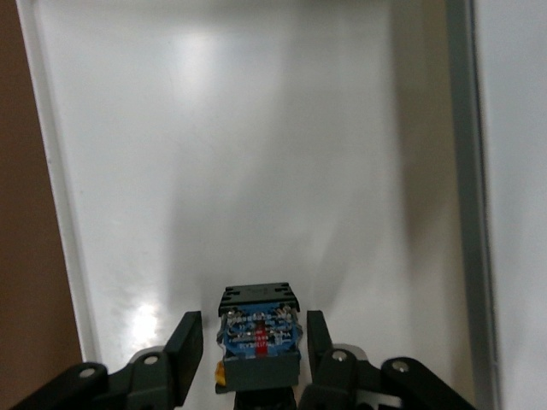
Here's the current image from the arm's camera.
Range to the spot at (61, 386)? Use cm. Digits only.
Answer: 9.9
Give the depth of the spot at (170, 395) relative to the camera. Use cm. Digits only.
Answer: 9.0
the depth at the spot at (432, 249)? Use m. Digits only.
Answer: 0.176
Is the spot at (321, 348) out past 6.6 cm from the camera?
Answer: yes
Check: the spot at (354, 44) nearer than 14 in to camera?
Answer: yes
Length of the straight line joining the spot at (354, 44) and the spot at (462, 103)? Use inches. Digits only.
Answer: 3.1
